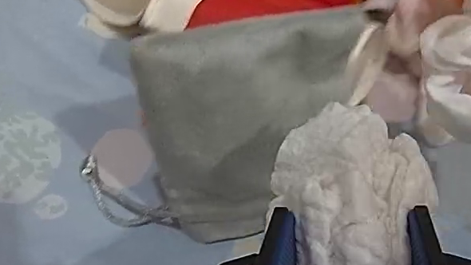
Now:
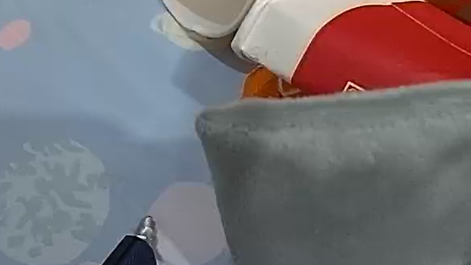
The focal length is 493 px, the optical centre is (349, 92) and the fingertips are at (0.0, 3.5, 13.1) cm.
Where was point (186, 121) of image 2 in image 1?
[112, 88]
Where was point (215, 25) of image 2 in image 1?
[127, 16]
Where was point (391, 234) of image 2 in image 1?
[243, 115]
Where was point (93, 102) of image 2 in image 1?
[41, 82]
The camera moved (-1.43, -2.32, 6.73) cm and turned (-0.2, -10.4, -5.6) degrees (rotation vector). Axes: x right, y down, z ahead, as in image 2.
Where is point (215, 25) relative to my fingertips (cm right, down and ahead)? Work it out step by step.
Match in image 1: (127, 16)
Lens distortion: too large to triangulate
Depth by eye ~ 19.1 cm
Right of the camera ~ -5.4 cm
Down from the camera ~ -2.7 cm
Offset = (right, down, depth) - fingertips = (-5.4, -2.7, 19.1) - (0.0, 3.5, 13.1) = (-5.4, -6.2, 6.0) cm
Is that point where the fingertips would close? no
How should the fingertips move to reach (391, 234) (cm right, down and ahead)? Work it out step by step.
Match in image 1: (243, 115)
Lens distortion: small
Corrected for the turn = (243, 115) rotated by (0.2, 10.4, 5.6) degrees = (332, 107)
Shift in y = 107 - 234 = -127 px
Pixels from centre = 107 - 92 = 15 px
Depth = (focal length * move down - pixels from centre * move ahead) / shift = (493 * (-2.32) - 15 * 6.73) / (-127) = (-1143.76 - 100.95) / (-127) = -1244.71 / (-127) = 9.8 cm
Right of the camera = (x - centre x) * depth / focal length = (391 - 349) * 9.8 / 493 = 0.8 cm
Down from the camera = (y - centre y) * depth / focal length = (234 - 92) * 9.8 / 493 = 2.8 cm
Offset = (right, down, depth) - fingertips = (0.8, 2.8, 9.8) - (0.0, 3.5, 13.1) = (0.8, -0.7, -3.3) cm
Is that point where the fingertips would close? maybe
